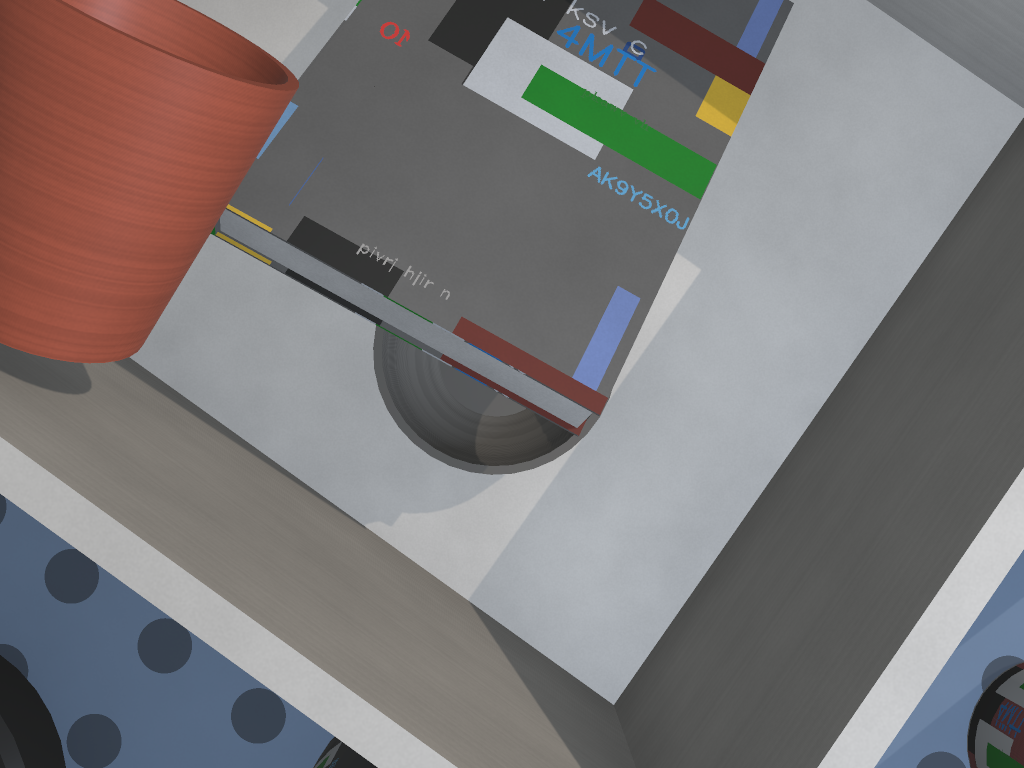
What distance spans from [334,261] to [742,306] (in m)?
0.172

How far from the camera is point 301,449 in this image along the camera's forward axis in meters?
0.370

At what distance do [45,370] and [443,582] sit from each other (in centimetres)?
16.3

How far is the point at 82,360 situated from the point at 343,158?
0.308 feet

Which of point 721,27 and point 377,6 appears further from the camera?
point 721,27

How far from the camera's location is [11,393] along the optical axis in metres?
0.235

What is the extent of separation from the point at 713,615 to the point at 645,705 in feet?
0.129

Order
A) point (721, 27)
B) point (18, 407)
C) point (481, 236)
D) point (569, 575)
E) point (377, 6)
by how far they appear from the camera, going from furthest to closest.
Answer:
point (569, 575) → point (721, 27) → point (377, 6) → point (481, 236) → point (18, 407)

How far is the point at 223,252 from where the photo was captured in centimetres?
37.3

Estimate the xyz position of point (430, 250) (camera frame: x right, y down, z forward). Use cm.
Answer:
(-2.4, -3.9, 28.1)

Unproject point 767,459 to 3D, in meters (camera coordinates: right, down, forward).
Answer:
(0.098, 0.029, 0.369)

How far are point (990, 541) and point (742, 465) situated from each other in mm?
168

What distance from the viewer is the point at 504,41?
31.4 centimetres

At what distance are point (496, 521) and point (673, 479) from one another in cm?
7.0

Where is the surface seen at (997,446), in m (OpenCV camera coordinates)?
(0.111, 0.014, 0.219)

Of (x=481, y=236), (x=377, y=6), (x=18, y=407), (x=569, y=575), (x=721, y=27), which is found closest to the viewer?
(x=18, y=407)

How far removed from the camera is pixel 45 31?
0.199 m

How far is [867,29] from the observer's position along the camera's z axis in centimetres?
37.6

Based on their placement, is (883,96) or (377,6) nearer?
(377,6)

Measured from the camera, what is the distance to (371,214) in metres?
0.280

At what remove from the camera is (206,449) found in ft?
1.031

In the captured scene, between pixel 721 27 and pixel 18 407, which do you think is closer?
pixel 18 407

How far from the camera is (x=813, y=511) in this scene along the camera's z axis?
0.302m
